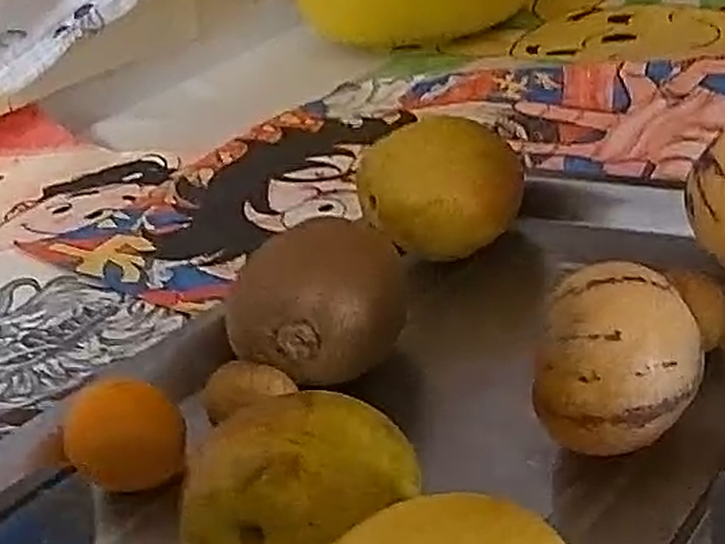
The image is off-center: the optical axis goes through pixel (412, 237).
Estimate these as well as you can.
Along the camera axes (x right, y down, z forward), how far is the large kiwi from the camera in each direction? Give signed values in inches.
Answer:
(-1.0, 0.8, 11.5)
